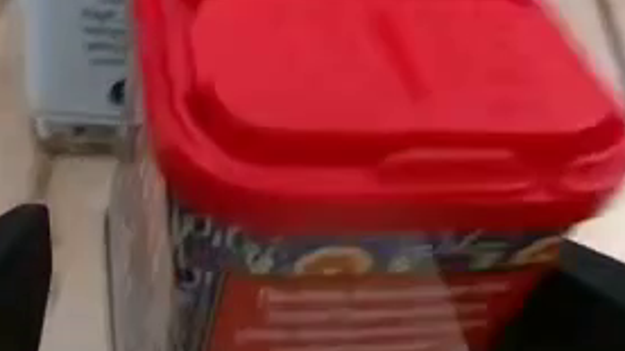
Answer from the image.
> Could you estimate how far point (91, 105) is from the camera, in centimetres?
14.7 centimetres
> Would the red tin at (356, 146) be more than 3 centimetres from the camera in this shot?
Yes
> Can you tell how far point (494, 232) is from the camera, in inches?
2.9 inches
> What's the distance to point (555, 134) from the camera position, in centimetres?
7.0 centimetres
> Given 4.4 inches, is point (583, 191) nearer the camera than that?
Yes
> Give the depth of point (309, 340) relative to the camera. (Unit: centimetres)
8.3 centimetres
